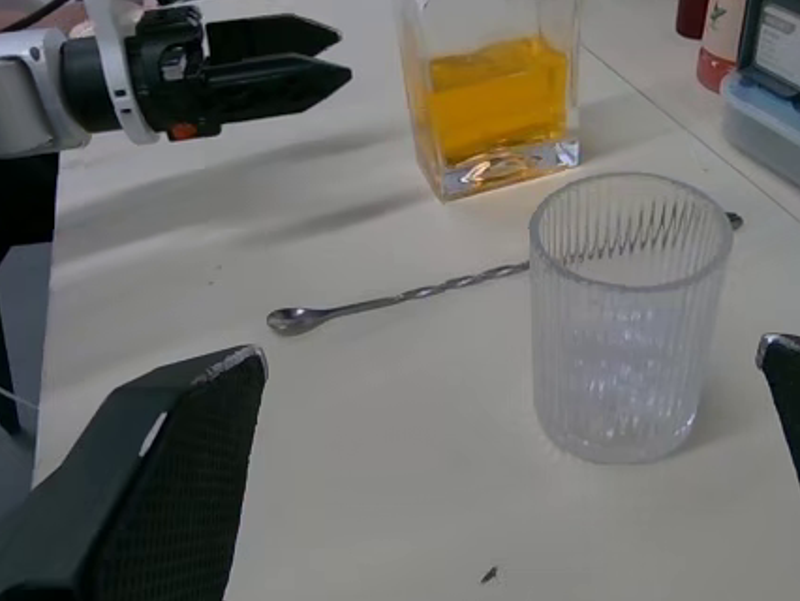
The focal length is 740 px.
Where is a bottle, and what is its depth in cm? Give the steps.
Position in the image: (485, 14)
Edge pixels: (401, 46), (576, 23)
Size in pixels = √((576 − 401)² + (46 − 23)²) = 177 px
Real size ≈ 9.8 cm
Depth = focal length × real size / size in pixels = 740 × 9.8 / 177 = 41.0 cm
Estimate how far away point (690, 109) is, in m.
0.484
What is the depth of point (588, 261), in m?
0.285
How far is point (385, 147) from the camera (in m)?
0.480
